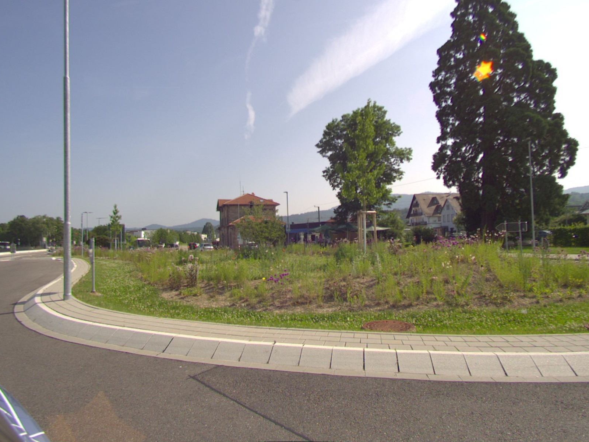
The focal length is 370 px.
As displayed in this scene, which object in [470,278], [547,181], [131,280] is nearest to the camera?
[470,278]

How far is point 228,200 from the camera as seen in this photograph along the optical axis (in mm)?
77208

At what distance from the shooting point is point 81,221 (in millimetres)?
27501

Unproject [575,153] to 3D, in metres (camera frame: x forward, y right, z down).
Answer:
(33.22, 25.65, -5.99)

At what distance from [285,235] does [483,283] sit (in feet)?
51.3

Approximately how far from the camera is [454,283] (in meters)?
7.62

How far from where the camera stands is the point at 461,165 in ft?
119

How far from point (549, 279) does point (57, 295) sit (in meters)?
11.2

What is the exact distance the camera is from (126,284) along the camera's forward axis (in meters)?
10.4

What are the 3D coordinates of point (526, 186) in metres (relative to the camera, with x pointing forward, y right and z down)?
(35.29, 22.42, -3.26)

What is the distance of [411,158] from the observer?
42190mm

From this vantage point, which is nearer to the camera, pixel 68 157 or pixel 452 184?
pixel 68 157

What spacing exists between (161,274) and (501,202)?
3508 centimetres

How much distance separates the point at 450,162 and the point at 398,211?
1239 cm

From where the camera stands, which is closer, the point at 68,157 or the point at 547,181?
the point at 68,157

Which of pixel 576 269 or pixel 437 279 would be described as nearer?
pixel 437 279

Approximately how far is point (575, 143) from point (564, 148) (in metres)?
1.11

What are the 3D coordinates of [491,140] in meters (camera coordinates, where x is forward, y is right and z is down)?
(35.14, 19.00, -7.48)

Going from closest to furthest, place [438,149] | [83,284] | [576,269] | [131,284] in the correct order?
1. [576,269]
2. [83,284]
3. [131,284]
4. [438,149]

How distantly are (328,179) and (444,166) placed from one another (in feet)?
45.7

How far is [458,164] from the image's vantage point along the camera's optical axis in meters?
36.4

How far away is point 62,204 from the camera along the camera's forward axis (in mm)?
7504

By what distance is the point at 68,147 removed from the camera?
7.73 metres
